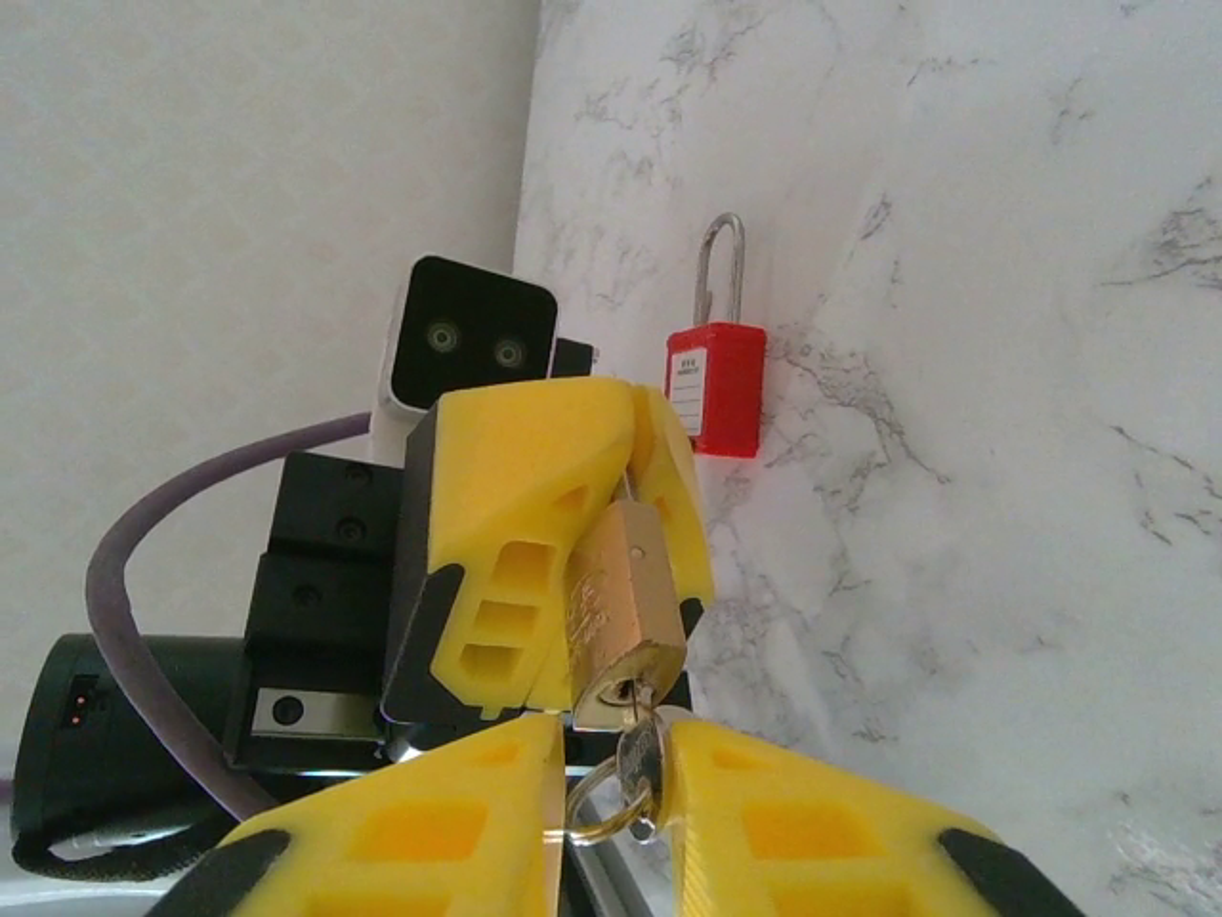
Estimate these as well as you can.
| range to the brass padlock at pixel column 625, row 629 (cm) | 9.5 |
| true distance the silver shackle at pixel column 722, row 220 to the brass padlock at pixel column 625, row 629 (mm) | 219 |
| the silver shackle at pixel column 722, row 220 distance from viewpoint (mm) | 280 |
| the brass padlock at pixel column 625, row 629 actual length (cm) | 3.1 |
